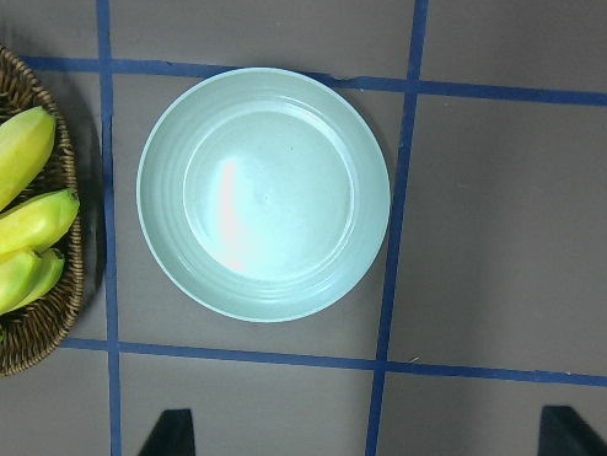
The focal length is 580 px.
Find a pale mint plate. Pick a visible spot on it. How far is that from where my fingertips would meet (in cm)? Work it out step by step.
Where the fingertips would meet: at (365, 419), depth ≈ 15.9 cm
Pale mint plate: at (262, 194), depth ≈ 46.6 cm
Ahead = object depth − fingertip depth = 46.6 − 15.9 = 30.7 cm
Right of the fingertips ≈ -6.1 cm
Down from the fingertips ≈ -10.7 cm
Total distance = √(ahead² + right² + down²) = √(30.7² + (-6.1)² + (-10.7)²) = 33.1 cm
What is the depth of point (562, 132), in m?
0.45
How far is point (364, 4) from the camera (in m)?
0.43
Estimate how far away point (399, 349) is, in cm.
50.9
